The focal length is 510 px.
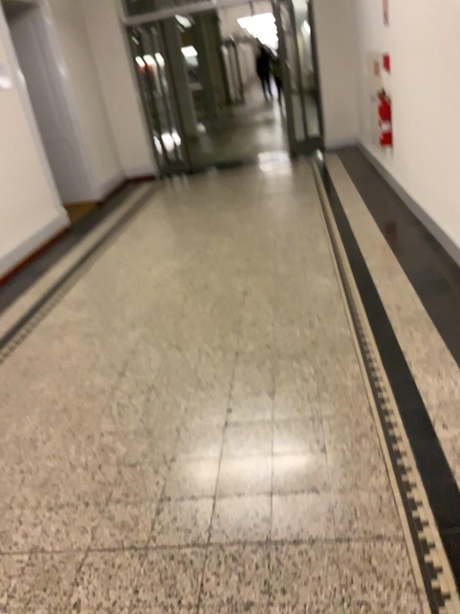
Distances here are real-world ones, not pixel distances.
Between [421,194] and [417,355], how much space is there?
77.8 inches

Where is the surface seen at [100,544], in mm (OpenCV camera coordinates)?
(-423, 804, 1694)

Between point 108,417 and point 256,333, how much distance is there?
3.06 ft

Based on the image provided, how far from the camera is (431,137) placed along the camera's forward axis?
11.3 feet

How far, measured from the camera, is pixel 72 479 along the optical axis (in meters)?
2.01

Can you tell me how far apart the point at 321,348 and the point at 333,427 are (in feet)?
2.19

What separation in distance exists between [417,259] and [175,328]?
1691 mm

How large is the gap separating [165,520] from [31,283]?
10.5 ft

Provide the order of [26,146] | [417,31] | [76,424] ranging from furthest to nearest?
[26,146] > [417,31] > [76,424]

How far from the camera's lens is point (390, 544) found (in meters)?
1.54

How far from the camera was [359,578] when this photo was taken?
146cm

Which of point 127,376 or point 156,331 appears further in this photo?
point 156,331

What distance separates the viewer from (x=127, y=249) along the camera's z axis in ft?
14.4

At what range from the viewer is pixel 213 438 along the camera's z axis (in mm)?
2047

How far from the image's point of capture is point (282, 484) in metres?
1.77

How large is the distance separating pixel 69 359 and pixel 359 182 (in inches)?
130

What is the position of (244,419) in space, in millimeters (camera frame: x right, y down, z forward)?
(64, 496, 2135)

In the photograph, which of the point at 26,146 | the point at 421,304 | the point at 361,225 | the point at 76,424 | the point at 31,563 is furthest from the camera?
the point at 26,146

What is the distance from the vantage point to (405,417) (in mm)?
2014

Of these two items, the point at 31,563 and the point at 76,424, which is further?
the point at 76,424

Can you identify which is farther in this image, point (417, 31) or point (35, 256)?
point (35, 256)

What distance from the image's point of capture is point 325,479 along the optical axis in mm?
1762

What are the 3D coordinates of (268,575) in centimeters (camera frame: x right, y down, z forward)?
(11, 79, 148)
